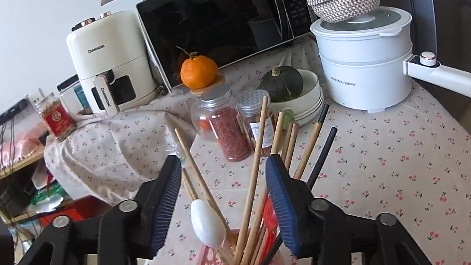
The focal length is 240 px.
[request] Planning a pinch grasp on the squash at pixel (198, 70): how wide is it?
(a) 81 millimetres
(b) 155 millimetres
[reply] (a)
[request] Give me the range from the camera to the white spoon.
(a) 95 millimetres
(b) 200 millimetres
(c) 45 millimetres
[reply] (b)
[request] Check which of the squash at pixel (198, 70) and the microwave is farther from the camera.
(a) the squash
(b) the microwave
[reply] (b)
